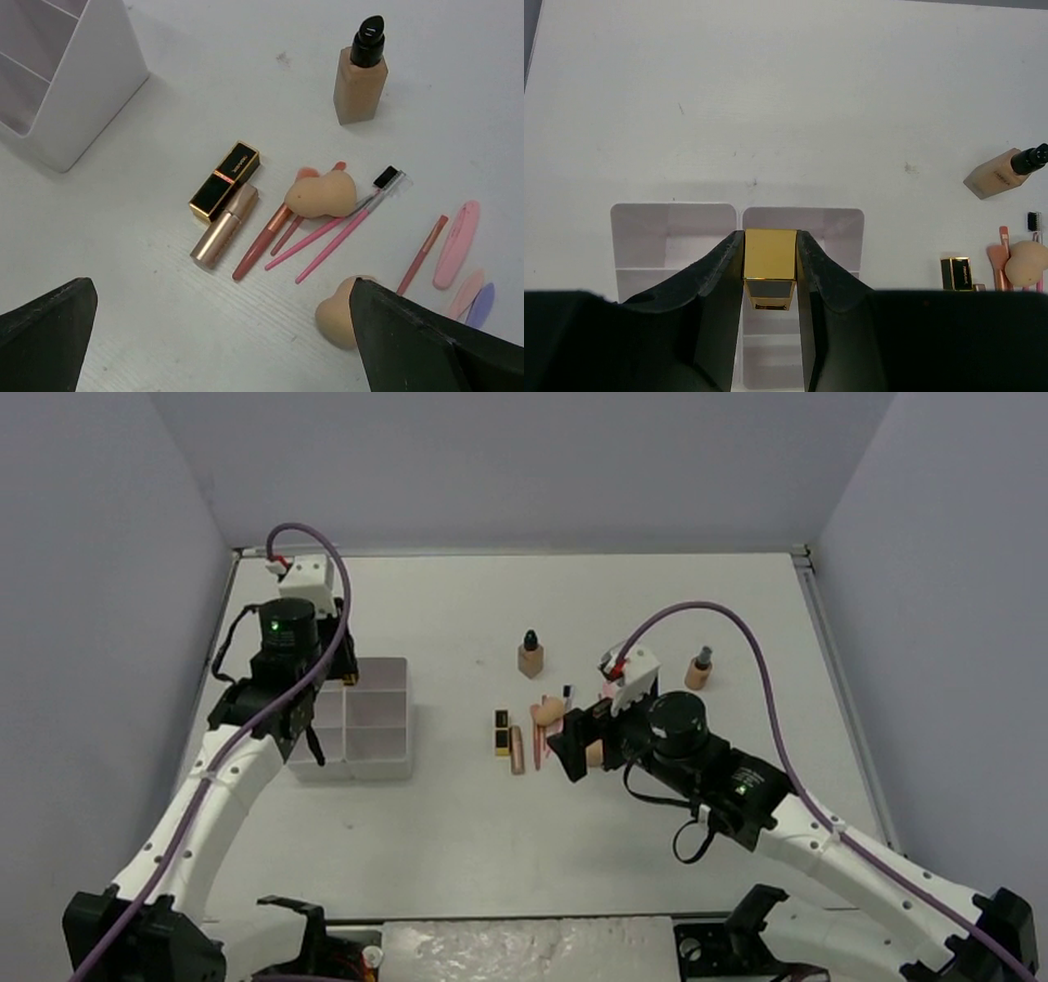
The TCP must translate sideways to align with the rose-gold tube @ [224, 225], by 0.3cm right.
The lateral offset of the tan bottle @ [360, 72] from the gripper fingertips is 10.7cm right.
Ignoring sideways offset, the tan bottle @ [360, 72] is ahead of the fingertips along the gripper's axis by 22.5cm.
Centering the tool tip on the lipstick @ [224, 182] calls for a sideways translation of 0.3cm right.
